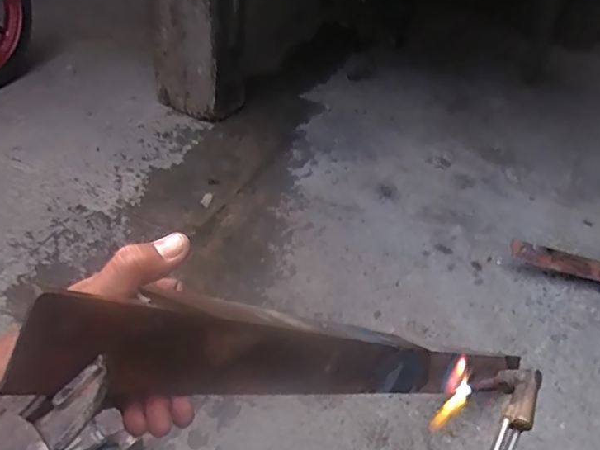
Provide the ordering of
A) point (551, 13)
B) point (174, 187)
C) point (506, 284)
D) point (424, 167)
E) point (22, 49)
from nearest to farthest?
point (506, 284)
point (174, 187)
point (424, 167)
point (22, 49)
point (551, 13)

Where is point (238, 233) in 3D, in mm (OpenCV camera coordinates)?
(-127, 17, 1035)

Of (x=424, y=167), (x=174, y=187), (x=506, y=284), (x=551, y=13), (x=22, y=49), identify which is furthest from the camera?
(x=551, y=13)

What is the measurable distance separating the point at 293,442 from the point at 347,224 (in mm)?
493

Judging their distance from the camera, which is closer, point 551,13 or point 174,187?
point 174,187

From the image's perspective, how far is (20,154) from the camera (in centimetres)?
111.4

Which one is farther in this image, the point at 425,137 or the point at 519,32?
the point at 519,32

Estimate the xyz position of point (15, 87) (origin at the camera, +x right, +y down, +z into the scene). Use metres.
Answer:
(-0.775, -0.375, 1.351)

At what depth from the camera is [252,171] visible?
1.212 m

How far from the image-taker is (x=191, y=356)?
288mm

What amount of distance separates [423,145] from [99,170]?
0.820 metres

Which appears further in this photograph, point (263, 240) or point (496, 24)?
point (496, 24)

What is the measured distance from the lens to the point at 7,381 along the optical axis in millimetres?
215

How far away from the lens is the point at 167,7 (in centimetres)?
122.4

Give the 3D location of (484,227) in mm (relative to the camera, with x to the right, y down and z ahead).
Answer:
(405, 6, 1110)

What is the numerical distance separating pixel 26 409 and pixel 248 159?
105.1 centimetres

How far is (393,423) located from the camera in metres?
0.731

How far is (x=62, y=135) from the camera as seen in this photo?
46.72 inches

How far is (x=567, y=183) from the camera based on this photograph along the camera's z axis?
50.21 inches

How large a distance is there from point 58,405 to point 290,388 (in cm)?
17.9

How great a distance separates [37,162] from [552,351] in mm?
1104

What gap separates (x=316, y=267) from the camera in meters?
0.969
